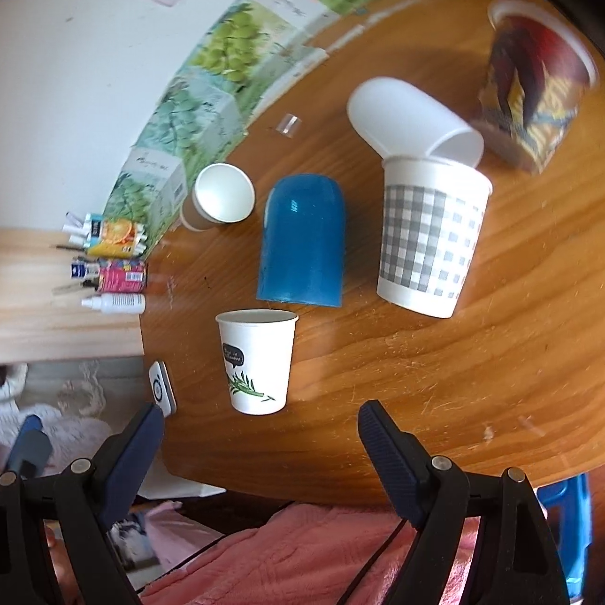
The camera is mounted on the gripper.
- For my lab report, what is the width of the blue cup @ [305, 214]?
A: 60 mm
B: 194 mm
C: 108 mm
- A
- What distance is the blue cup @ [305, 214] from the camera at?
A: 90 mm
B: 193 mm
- B
